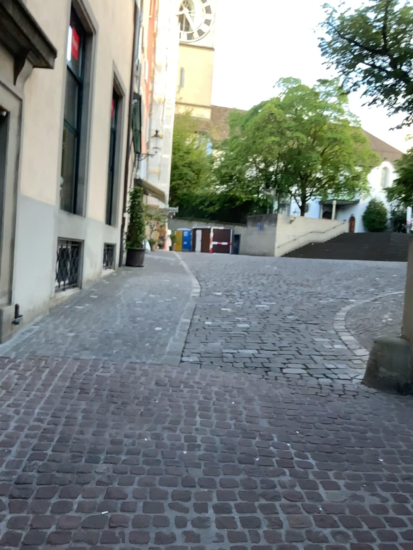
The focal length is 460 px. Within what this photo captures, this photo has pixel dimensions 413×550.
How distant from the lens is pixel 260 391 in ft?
12.9

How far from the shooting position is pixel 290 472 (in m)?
2.63

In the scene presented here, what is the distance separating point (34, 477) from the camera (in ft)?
7.99

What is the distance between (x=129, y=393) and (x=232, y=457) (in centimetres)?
120

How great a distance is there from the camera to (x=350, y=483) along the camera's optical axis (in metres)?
2.55

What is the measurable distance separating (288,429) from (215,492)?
3.16 feet

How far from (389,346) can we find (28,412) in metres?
2.98

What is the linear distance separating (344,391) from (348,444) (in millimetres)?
1049

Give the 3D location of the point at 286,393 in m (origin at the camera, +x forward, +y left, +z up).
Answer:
(3.92, -0.69, -1.06)

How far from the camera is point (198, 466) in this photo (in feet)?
8.66

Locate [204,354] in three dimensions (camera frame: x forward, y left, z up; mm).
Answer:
(4855, 14, -904)

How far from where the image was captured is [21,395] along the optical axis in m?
3.48

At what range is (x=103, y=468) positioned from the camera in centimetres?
255

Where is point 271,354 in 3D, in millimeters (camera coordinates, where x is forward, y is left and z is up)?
(4867, -692, -906)

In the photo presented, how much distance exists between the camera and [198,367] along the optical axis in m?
4.50

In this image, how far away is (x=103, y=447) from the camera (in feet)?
9.15
